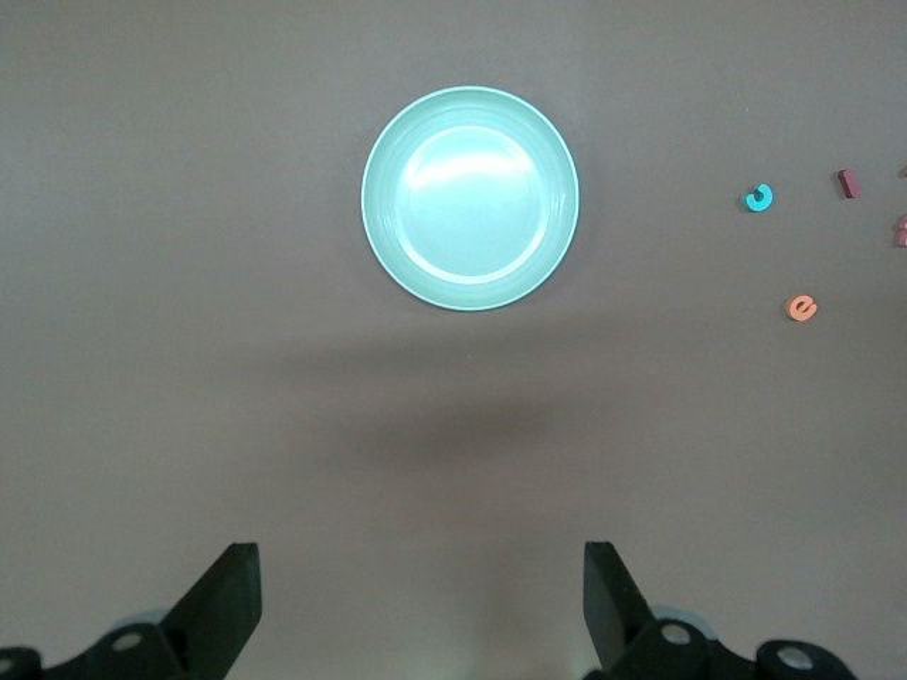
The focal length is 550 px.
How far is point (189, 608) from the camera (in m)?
0.116
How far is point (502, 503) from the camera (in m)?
0.588
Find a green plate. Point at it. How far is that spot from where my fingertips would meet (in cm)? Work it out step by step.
Where the fingertips would meet: pixel (423, 553), depth ≈ 16.4 cm
Green plate: pixel (469, 199), depth ≈ 51.6 cm
Ahead = object depth - fingertip depth = 51.6 - 16.4 = 35.2 cm
Right of the fingertips ≈ 2.1 cm
Down from the fingertips ≈ -20.0 cm
Total distance = √(ahead² + right² + down²) = √(35.2² + 2.1² + (-20.0)²) = 40.5 cm
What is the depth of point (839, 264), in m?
0.538
